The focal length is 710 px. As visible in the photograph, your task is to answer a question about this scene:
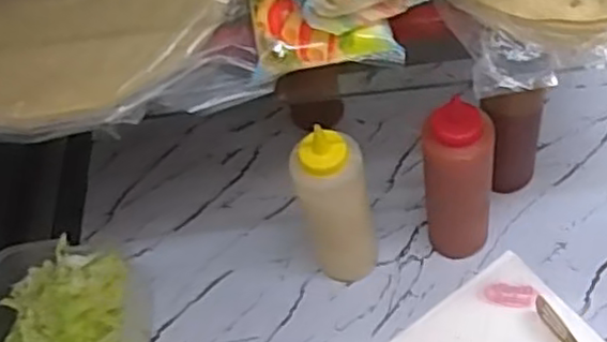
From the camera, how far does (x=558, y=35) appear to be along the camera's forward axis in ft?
1.549

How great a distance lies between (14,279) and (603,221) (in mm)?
582

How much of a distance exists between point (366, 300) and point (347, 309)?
0.069 ft

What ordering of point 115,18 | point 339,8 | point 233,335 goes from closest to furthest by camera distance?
point 339,8 → point 115,18 → point 233,335

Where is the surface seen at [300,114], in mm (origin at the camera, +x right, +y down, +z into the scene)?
(-1, -63, 838)

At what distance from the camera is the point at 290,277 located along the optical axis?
72.5cm

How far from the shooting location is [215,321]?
0.710m

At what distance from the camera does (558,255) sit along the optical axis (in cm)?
68.3

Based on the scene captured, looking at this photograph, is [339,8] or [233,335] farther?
[233,335]

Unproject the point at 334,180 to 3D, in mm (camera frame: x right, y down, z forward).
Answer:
(27, 9, 579)

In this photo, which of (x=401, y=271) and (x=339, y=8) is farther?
(x=401, y=271)

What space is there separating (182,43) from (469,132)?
0.226 m

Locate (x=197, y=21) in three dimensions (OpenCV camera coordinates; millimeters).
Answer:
(-75, -106, 546)

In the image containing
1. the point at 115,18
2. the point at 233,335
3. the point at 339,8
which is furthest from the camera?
the point at 233,335

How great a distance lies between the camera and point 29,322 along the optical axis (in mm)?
644

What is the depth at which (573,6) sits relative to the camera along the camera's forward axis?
479mm

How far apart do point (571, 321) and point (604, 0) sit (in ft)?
0.969

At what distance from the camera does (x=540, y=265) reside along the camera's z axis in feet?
2.229

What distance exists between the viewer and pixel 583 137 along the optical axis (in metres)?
0.756

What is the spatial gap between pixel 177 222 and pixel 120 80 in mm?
288

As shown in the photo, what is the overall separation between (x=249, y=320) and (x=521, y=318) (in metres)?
0.267

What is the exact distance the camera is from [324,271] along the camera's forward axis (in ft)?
2.368
